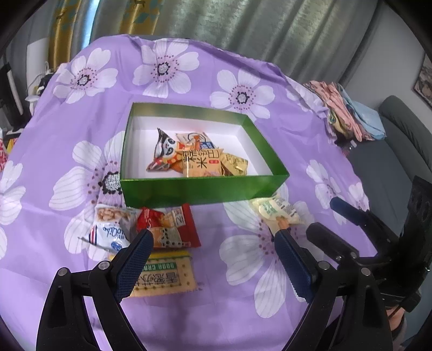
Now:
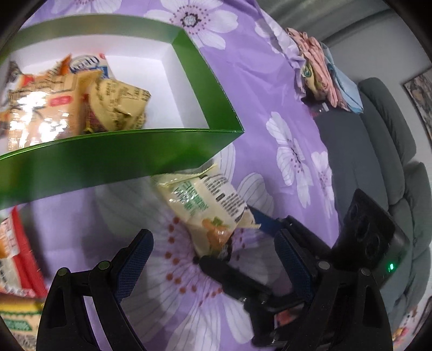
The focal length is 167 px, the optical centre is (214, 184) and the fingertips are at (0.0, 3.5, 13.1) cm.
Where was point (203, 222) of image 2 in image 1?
[276, 218]
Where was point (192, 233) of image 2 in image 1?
[270, 227]
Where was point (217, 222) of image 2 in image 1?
[282, 217]
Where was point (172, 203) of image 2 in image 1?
[260, 211]
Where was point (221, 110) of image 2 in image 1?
[277, 164]
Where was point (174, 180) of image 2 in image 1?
[260, 200]
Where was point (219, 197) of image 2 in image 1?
[282, 207]
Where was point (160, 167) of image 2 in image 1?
[253, 195]
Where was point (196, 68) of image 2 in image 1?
[259, 140]
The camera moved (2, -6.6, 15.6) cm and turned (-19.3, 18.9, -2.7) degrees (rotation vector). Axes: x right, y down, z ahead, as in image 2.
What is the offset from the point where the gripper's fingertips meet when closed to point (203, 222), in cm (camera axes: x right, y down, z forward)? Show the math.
In image 1: (276, 218)
Lens distortion: small
Without the rotation = (276, 218) rotated by (19.3, -18.9, 2.7) degrees = (217, 162)
Disparity in y = 162 - 222 = -60 px
Pixels from centre = 162 - 184 = -22 px
Depth = (focal length * move down - pixels from centre * move ahead) / disparity = (167 * (-6.6) - (-22) * 15.6) / (-60) = (-1102.2 - (-343.2)) / (-60) = -759 / (-60) = 12.7 cm
Right of the camera = (x - centre x) * depth / focal length = (203 - 214) * 12.7 / 167 = -0.8 cm
Down from the camera = (y - centre y) * depth / focal length = (222 - 184) * 12.7 / 167 = 2.9 cm
Offset = (right, down, depth) - fingertips = (-0.8, 2.9, 12.7) - (0.0, 3.5, 13.1) = (-0.8, -0.6, -0.4) cm
Would the fingertips close on that exact spot? yes
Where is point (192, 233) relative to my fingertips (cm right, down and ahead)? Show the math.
In image 1: (270, 227)
Lens distortion: small
Without the rotation = (270, 227) rotated by (19.3, -18.9, 2.7) degrees = (211, 170)
Disparity in y = 170 - 233 = -63 px
Pixels from centre = 170 - 184 = -14 px
Depth = (focal length * move down - pixels from centre * move ahead) / disparity = (167 * (-6.6) - (-14) * 15.6) / (-63) = (-1102.2 - (-218.4)) / (-63) = -883.8 / (-63) = 14.0 cm
Right of the camera = (x - centre x) * depth / focal length = (192 - 214) * 14.0 / 167 = -1.8 cm
Down from the camera = (y - centre y) * depth / focal length = (233 - 184) * 14.0 / 167 = 4.1 cm
Offset = (right, down, depth) - fingertips = (-1.8, 4.1, 14.0) - (0.0, 3.5, 13.1) = (-1.8, 0.6, 0.9) cm
Would the fingertips close on that exact spot? maybe
